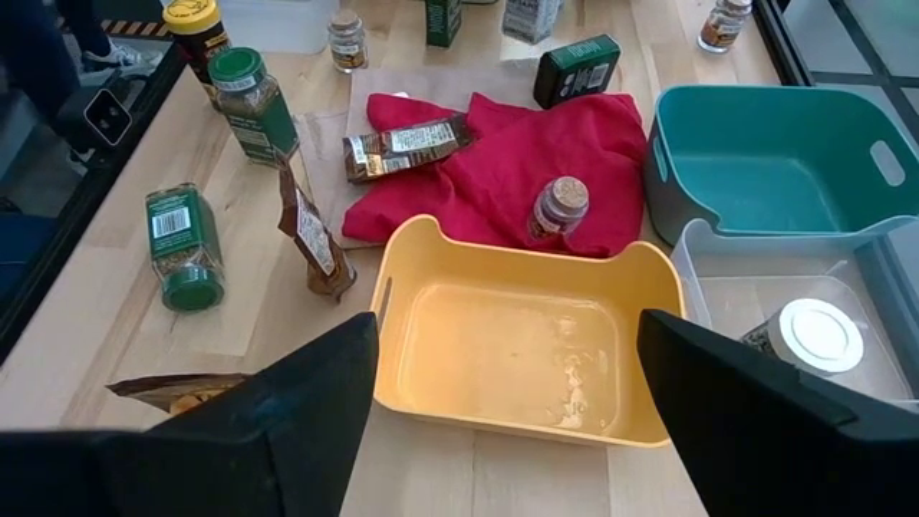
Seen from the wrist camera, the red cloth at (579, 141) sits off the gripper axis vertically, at 0.2 cm up.
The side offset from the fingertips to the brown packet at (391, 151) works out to 7.6 cm left.
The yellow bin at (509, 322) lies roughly 28.3 cm from the fingertips.
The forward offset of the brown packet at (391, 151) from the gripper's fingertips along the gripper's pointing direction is 35.7 cm.
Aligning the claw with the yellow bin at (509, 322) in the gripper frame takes 3.0 cm right and 13.0 cm down.
